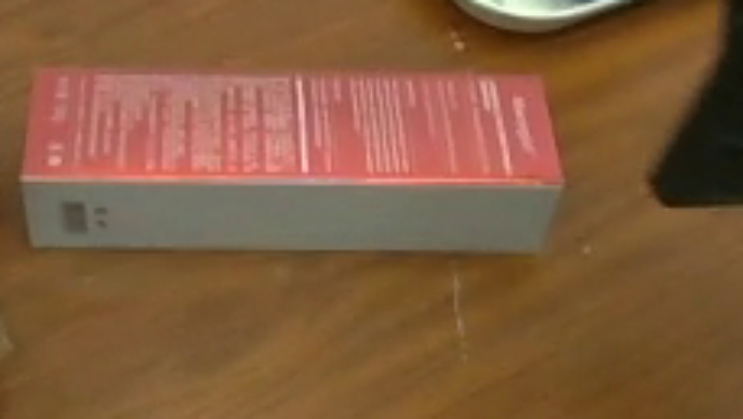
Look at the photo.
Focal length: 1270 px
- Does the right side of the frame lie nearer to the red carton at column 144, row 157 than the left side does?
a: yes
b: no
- b
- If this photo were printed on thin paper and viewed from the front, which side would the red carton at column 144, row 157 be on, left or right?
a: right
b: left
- b
